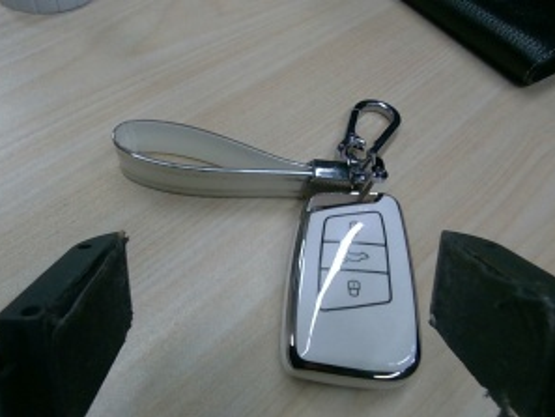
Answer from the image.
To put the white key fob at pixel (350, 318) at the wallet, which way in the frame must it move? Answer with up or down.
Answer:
up
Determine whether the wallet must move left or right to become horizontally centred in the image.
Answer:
left
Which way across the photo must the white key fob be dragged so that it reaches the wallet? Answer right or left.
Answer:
right
